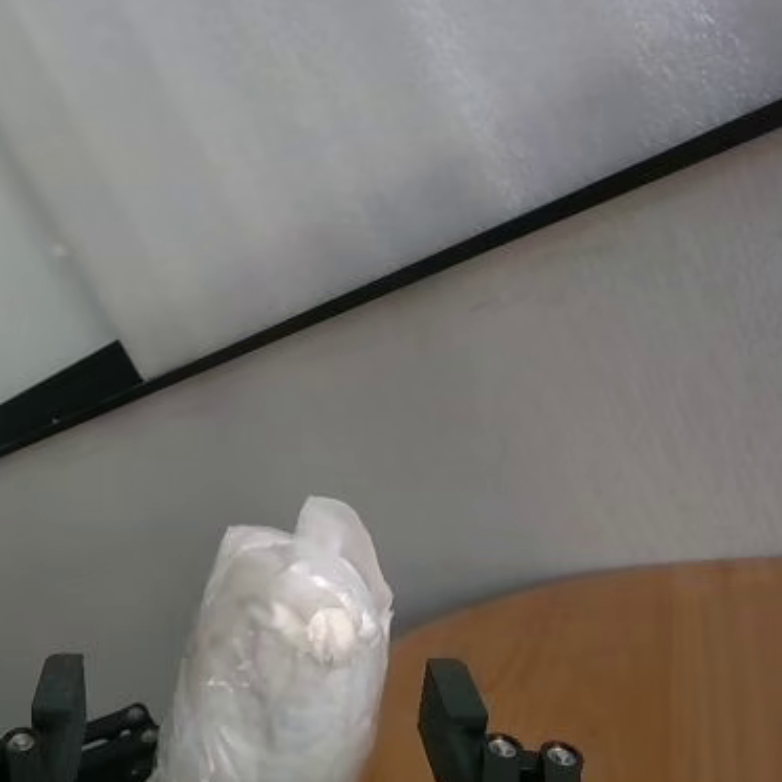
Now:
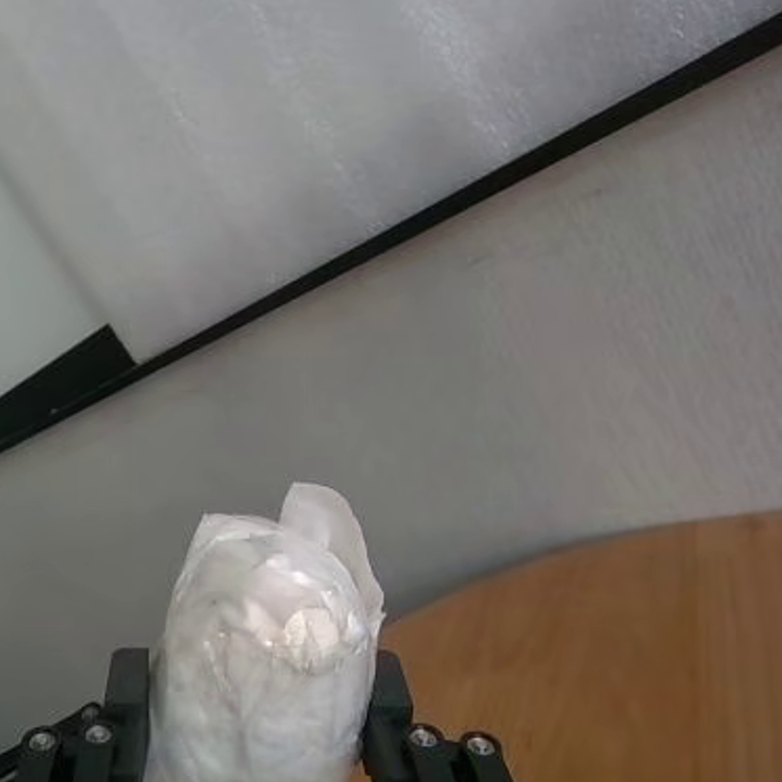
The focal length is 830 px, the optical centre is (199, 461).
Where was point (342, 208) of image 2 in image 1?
[358, 246]
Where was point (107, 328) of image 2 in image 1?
[117, 344]
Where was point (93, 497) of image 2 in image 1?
[85, 509]
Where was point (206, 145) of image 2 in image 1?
[231, 177]
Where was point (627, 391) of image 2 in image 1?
[616, 436]
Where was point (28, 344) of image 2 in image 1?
[34, 355]
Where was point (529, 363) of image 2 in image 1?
[524, 405]
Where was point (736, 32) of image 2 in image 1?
[735, 115]
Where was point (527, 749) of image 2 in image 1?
hidden
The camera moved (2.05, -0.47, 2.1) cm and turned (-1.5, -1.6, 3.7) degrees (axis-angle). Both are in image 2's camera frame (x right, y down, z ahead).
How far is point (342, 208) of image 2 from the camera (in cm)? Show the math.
Match in image 1: (358, 246)
Lens distortion: small
Corrected for the turn = (358, 246) rotated by (1.5, 1.6, -3.7) degrees = (368, 211)
Disparity in x = 368 - 342 = 26 px
Pixels from centre = 368 - 199 = 169 px
Depth = (focal length * move right - pixels from centre * move ahead) / disparity = (830 * 2.05 - 169 * 2.1) / 26 = (1701.5 - 354.9) / 26 = 1346.6 / 26 = 51.8 cm
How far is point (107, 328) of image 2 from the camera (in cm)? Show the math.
Match in image 1: (117, 344)
Lens distortion: small
Corrected for the turn = (117, 344) rotated by (1.5, 1.6, -3.7) degrees = (132, 327)
Disparity in x = 132 - 107 = 25 px
Pixels from centre = 132 - 199 = -67 px
Depth = (focal length * move right - pixels from centre * move ahead) / disparity = (830 * 2.05 - (-67) * 2.1) / 25 = (1701.5 - (-140.7)) / 25 = 1842.2 / 25 = 73.7 cm
